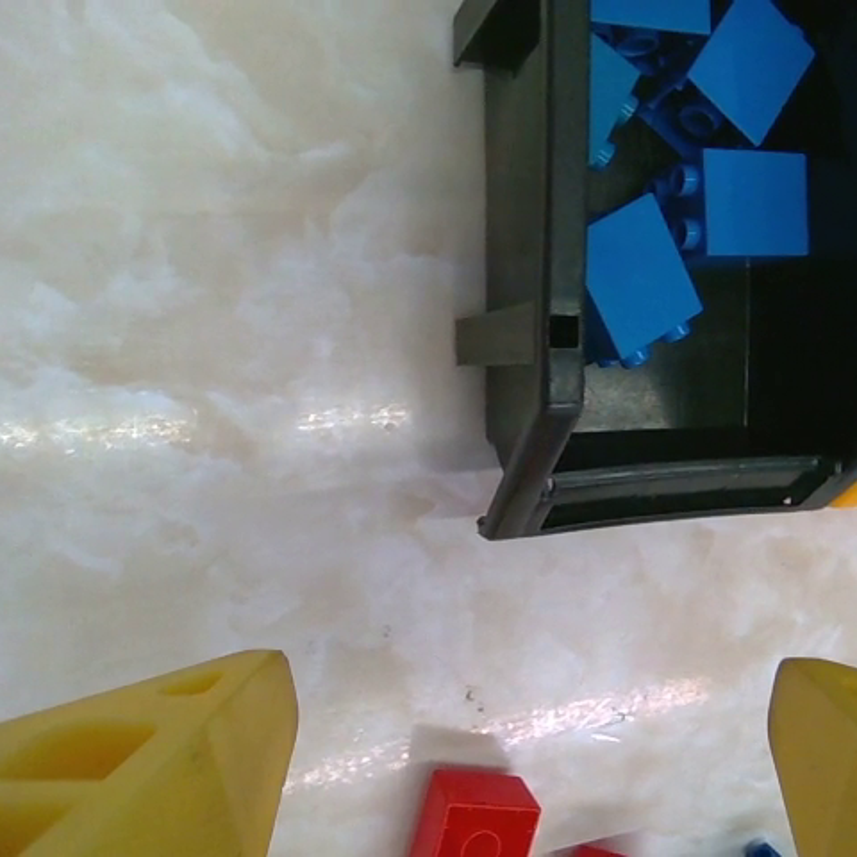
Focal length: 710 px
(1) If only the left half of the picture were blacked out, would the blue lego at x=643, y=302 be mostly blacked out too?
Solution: No.
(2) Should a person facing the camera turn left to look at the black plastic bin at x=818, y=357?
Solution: Yes.
